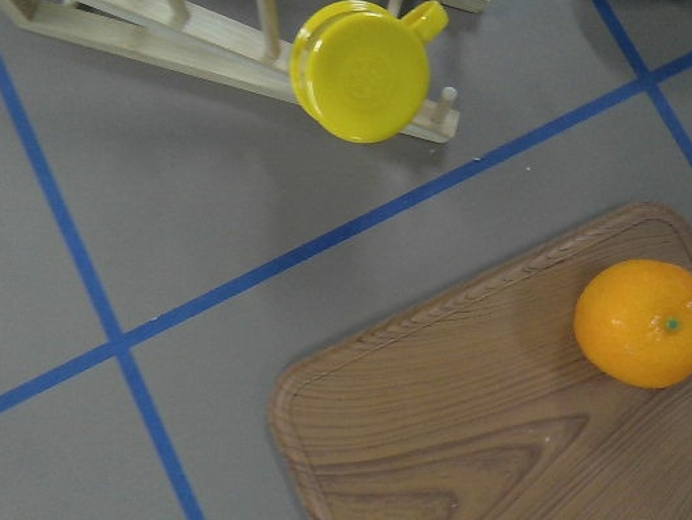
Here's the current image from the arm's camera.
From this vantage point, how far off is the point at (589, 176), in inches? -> 16.7 in.
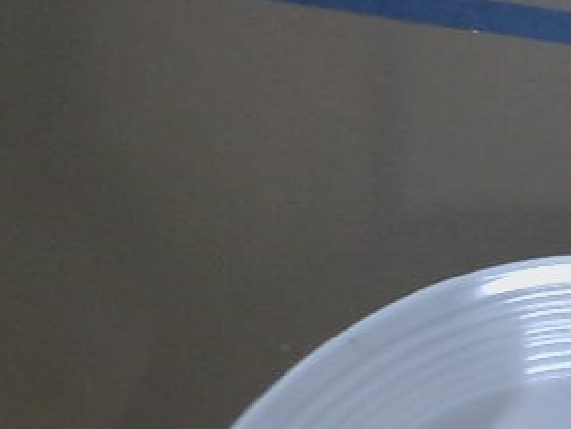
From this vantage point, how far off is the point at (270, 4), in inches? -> 10.3 in.
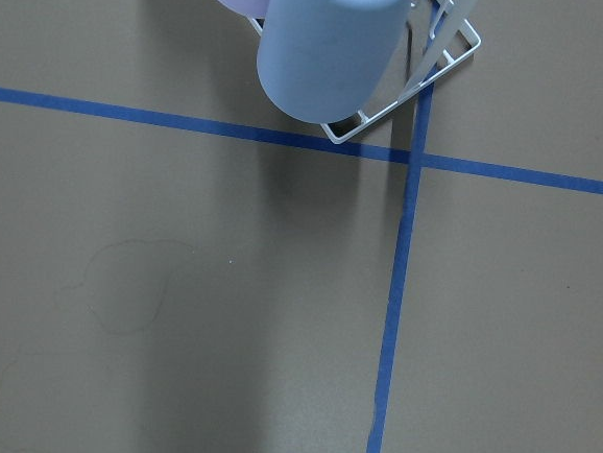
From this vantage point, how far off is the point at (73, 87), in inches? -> 14.4 in.
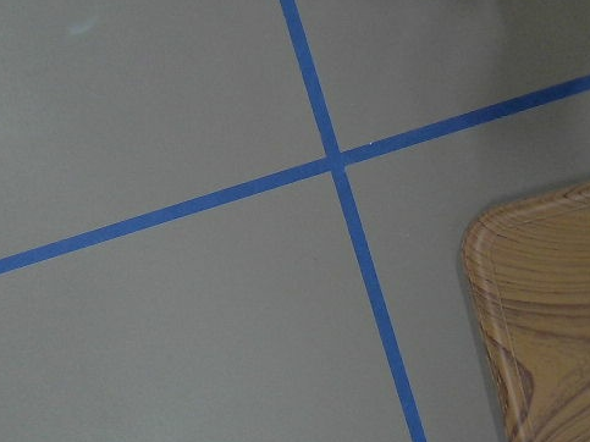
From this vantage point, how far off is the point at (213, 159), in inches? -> 15.8 in.
